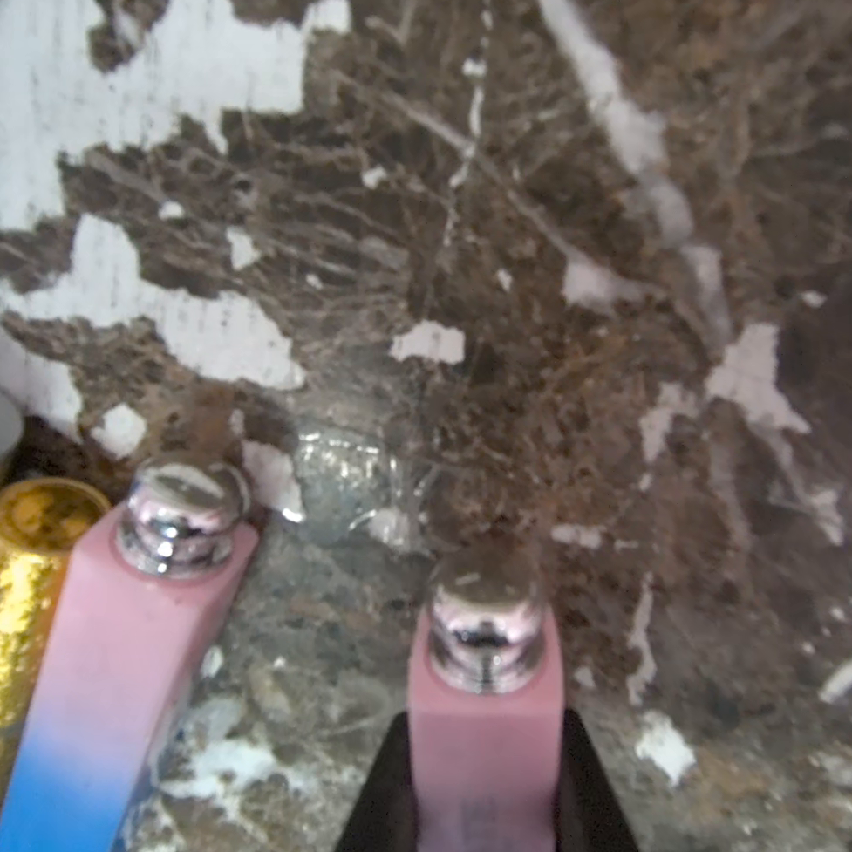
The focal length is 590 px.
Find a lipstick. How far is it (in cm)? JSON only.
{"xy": [156, 570], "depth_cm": 8.3}
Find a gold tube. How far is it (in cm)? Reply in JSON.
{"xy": [34, 520], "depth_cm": 8.9}
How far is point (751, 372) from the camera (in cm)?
8.7
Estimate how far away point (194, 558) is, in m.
0.084
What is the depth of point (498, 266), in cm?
8.5
